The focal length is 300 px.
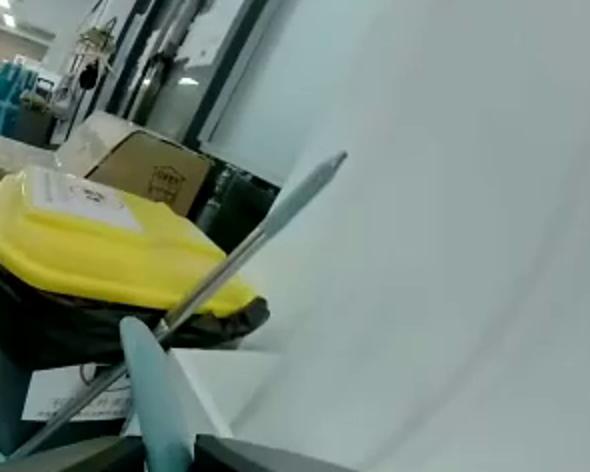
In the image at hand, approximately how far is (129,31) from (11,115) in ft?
4.694

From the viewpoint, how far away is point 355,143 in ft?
1.459

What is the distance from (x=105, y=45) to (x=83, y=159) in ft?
7.494

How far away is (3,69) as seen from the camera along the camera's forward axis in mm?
1835

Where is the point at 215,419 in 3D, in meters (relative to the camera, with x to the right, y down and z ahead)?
(-0.058, 0.153, 0.220)

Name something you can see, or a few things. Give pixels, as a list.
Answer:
- teal handle grip [157,469]

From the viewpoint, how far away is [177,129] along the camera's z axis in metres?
1.425

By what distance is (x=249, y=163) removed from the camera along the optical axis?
111.1 centimetres

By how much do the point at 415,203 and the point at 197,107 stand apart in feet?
3.669

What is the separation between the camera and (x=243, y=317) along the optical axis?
393 mm

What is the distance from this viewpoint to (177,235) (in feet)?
1.448

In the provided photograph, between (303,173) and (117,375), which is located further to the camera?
(303,173)

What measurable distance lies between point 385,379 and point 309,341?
4.49 inches

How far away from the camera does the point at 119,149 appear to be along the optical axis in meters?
0.654

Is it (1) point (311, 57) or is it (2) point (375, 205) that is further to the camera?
(1) point (311, 57)

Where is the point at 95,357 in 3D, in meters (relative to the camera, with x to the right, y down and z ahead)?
(-0.225, 0.138, 0.277)

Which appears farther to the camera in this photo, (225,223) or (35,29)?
(35,29)

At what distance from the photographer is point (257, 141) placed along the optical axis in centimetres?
111.0
